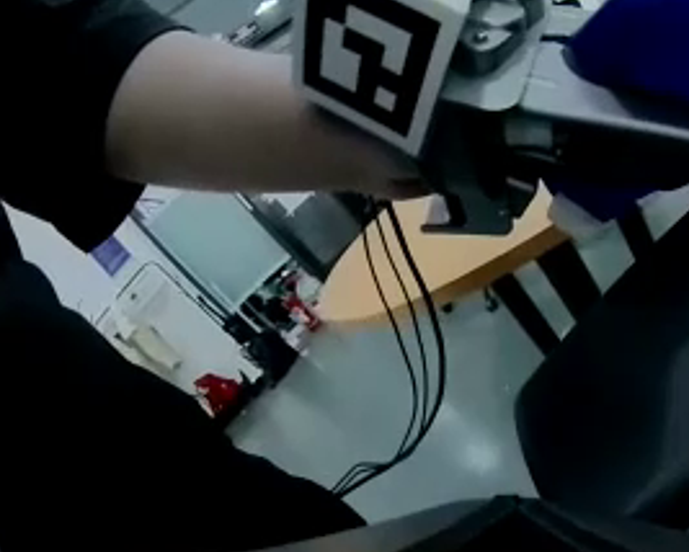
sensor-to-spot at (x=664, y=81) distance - 0.11 m
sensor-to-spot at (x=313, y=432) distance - 2.39 m
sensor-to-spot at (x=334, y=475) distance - 1.87 m
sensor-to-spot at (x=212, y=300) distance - 4.22 m
